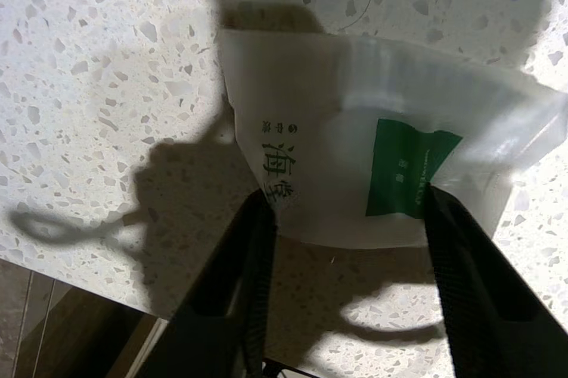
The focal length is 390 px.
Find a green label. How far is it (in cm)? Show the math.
Pixel: (410, 152)
Edges: (407, 214), (419, 131)
Size in the image = √((419 - 407)² + (214 - 131)²) = 84 px
Actual size ≈ 2.8 cm
Distance = focal length × actual size / size in the image = 390 × 2.8 / 84 = 13.0 cm
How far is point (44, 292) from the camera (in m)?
0.552
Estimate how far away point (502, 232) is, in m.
0.137
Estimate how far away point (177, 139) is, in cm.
12.4
